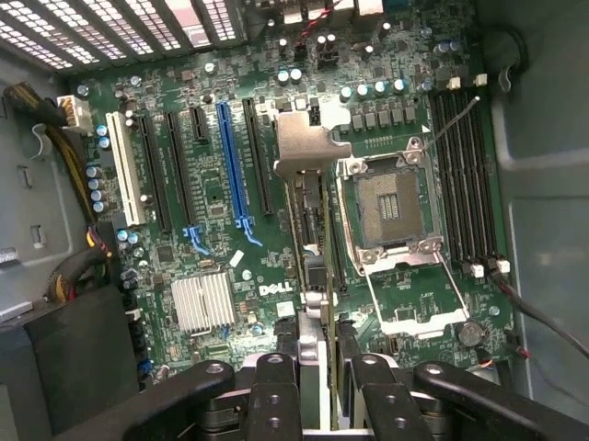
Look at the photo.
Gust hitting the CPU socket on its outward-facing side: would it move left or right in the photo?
left

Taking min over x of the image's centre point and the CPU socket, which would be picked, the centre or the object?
the centre

